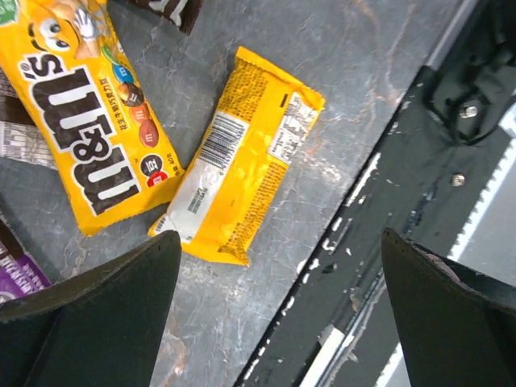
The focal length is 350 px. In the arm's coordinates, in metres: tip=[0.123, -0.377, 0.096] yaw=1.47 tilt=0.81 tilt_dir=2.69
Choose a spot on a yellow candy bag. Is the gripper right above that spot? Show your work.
Yellow candy bag: pixel (51, 40)
Going straight down, the gripper lands at: (244, 213)
Gap right in the picture ≈ -0.090 m
Gap up in the picture ≈ 0.087 m
Picture right, in the arm's axes = (cos(yaw), sin(yaw)) = (cos(1.47), sin(1.47)) = (0.101, 0.995)
Picture up, in the arm's axes = (-sin(yaw), cos(yaw)) = (-0.995, 0.101)
Move = gap right * picture right + gap up * picture up = -0.090 * (0.101, 0.995) + 0.087 * (-0.995, 0.101) = (-0.096, -0.081) m
Goal = tip + move = (0.123, -0.377) + (-0.096, -0.081) = (0.027, -0.458) m
Distance to move = sqrt((-0.096)^2 + (-0.081)^2) = 0.126 m
Lined up (within 0.02 m)? 0.126 >= 0.02, so no
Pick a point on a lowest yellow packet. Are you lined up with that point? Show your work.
Lowest yellow packet: pixel (269, 108)
Going straight down, the gripper lands at: (244, 213)
Gap right in the picture ≈ 0.017 m
Gap up in the picture ≈ 0.061 m
Picture right, in the arm's axes = (cos(yaw), sin(yaw)) = (cos(1.47), sin(1.47)) = (0.101, 0.995)
Picture up, in the arm's axes = (-sin(yaw), cos(yaw)) = (-0.995, 0.101)
Move = gap right * picture right + gap up * picture up = 0.017 * (0.101, 0.995) + 0.061 * (-0.995, 0.101) = (-0.059, 0.023) m
Goal = tip + move = (0.123, -0.377) + (-0.059, 0.023) = (0.064, -0.354) m
Distance to move = sqrt((-0.059)^2 + 0.023^2) = 0.063 m
Lined up (within 0.02 m)? 0.063 >= 0.02, so no
